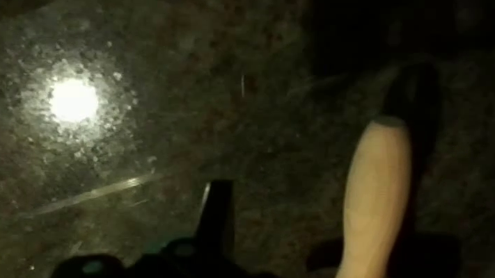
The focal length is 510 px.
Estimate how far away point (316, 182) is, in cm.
22.5
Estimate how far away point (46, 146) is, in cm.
22.2
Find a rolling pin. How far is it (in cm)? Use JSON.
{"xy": [378, 183], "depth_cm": 17.6}
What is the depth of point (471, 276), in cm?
24.3
